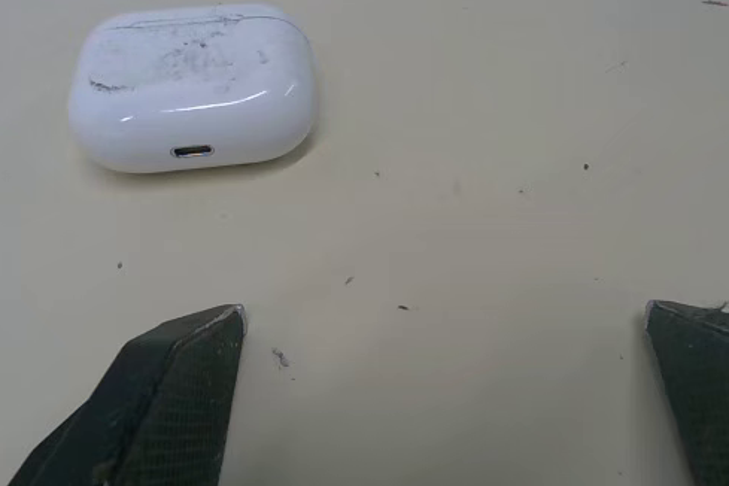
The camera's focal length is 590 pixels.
### Check whether the width of the case is under 3.4 centimeters. Write 1 for yes and 0 for no.
0

### Tell me the distance from the viewpoint to the case. No need to be exact. Reply in plain English.
The camera is separated from the case by 11 centimeters.

